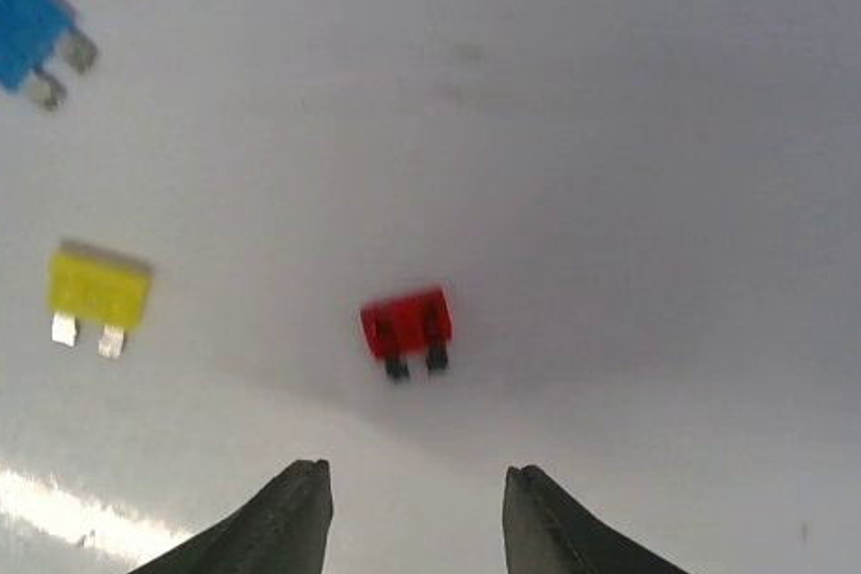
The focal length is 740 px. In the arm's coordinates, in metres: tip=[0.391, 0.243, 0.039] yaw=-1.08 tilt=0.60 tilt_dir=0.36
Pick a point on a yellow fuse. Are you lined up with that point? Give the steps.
Yellow fuse: at (98, 287)
Where the gripper would land if lowered vertically: (397, 440)
Error right in the picture ≈ -0.061 m
Error up in the picture ≈ 0.037 m
Picture right, in the arm's axes = (cos(yaw), sin(yaw)) = (cos(-1.08), sin(-1.08)) = (0.471, -0.882)
Picture up, in the arm's axes = (-sin(yaw), cos(yaw)) = (0.882, 0.471)
Move = error right × picture right + error up × picture up = -0.061 × (0.471, -0.882) + 0.037 × (0.882, 0.471) = (0.004, 0.071) m
Target = tip + move = (0.391, 0.243) + (0.004, 0.071) = (0.395, 0.314) m
Length of the move = √(0.004² + 0.071²) = 0.071 m
Lined up (within 0.02 m)? 0.071 ≥ 0.02, so no
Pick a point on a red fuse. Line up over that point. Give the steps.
Red fuse: at (409, 324)
Where the gripper would land if lowered vertically: (397, 440)
Error right in the picture ≈ 0.003 m
Error up in the picture ≈ 0.028 m
Picture right, in the arm's axes = (cos(yaw), sin(yaw)) = (cos(-1.08), sin(-1.08)) = (0.471, -0.882)
Picture up, in the arm's axes = (-sin(yaw), cos(yaw)) = (0.882, 0.471)
Move = error right × picture right + error up × picture up = 0.003 × (0.471, -0.882) + 0.028 × (0.882, 0.471) = (0.026, 0.011) m
Target = tip + move = (0.391, 0.243) + (0.026, 0.011) = (0.417, 0.254) m
Length of the move = √(0.026² + 0.011²) = 0.028 m
Lined up to begin with (within 0.02 m)? 0.028 ≥ 0.02, so no
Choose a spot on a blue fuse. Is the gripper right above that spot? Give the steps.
Blue fuse: at (23, 25)
Where the gripper would land if lowered vertically: (397, 440)
Error right in the picture ≈ -0.067 m
Error up in the picture ≈ 0.086 m
Picture right, in the arm's axes = (cos(yaw), sin(yaw)) = (cos(-1.08), sin(-1.08)) = (0.471, -0.882)
Picture up, in the arm's axes = (-sin(yaw), cos(yaw)) = (0.882, 0.471)
Move = error right × picture right + error up × picture up = -0.067 × (0.471, -0.882) + 0.086 × (0.882, 0.471) = (0.044, 0.100) m
Target = tip + move = (0.391, 0.243) + (0.044, 0.100) = (0.435, 0.343) m
Length of the move = √(0.044² + 0.100²) = 0.109 m
Lined up (within 0.02 m)? 0.109 ≥ 0.02, so no
